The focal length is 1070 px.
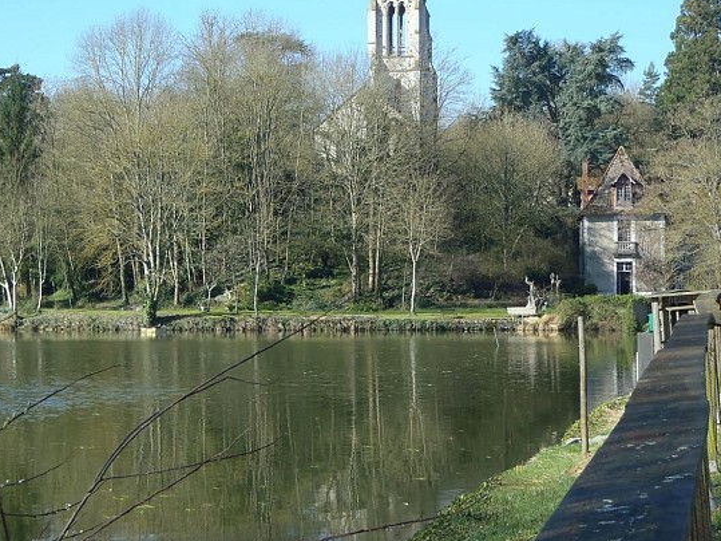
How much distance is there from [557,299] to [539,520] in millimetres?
39349

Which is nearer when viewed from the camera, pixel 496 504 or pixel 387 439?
pixel 496 504

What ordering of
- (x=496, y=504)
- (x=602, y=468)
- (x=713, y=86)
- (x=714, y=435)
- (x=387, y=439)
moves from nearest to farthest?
(x=602, y=468) < (x=714, y=435) < (x=496, y=504) < (x=387, y=439) < (x=713, y=86)

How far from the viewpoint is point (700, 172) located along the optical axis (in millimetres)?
35819

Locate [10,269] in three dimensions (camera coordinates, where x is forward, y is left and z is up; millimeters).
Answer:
(53187, 17444, 33)

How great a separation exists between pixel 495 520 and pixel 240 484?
16.6ft

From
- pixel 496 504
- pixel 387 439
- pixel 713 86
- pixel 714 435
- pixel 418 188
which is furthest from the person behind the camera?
pixel 713 86

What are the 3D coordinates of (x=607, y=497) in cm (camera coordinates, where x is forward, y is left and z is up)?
(237, -55, -50)

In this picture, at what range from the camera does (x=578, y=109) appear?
59396 mm

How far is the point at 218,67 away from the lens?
177 ft

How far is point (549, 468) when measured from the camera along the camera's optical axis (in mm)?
13405

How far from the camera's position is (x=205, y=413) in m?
20.7

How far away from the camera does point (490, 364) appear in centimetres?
3046

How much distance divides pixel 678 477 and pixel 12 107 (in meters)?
55.3

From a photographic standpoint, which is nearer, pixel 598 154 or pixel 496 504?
pixel 496 504

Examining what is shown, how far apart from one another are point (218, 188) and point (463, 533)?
41.5m

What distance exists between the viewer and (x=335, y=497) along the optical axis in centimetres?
1377

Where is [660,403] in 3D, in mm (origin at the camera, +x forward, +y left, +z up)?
(3952, -1107, -492)

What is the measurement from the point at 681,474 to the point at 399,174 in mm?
47963

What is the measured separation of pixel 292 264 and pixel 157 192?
8563 mm

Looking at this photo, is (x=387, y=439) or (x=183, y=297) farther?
(x=183, y=297)

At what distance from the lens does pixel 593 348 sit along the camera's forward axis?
3548 cm

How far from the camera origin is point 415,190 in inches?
1974
